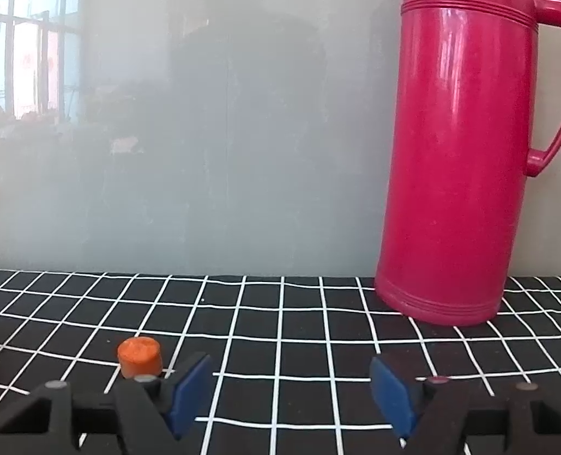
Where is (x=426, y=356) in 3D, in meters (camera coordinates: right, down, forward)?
(0.116, 0.101, 0.295)

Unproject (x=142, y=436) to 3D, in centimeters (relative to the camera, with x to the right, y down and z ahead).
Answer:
(-2.6, 3.8, 6.4)

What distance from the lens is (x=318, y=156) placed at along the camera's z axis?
421 mm

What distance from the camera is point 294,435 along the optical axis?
0.220m

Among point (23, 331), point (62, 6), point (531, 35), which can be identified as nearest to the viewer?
point (531, 35)

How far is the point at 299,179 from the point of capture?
429 mm

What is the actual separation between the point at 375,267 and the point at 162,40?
34.5 cm

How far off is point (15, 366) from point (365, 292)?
0.329 metres

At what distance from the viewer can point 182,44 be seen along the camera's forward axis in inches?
15.20

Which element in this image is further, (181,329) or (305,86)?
(305,86)

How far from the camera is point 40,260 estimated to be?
0.457 metres

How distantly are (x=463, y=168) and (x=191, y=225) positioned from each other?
286 mm

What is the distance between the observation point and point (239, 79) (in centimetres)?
39.8

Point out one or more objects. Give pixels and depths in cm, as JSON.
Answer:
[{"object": "black cloth", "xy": [303, 325], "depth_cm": 33.8}, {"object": "small orange chunk", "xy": [139, 356], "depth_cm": 25.4}, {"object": "tall red flask", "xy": [461, 129], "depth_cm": 30.1}]

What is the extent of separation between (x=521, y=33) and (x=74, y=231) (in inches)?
20.04

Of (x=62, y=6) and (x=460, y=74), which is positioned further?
(x=62, y=6)

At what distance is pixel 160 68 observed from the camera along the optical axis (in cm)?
39.3

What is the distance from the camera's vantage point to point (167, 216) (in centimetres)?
44.1
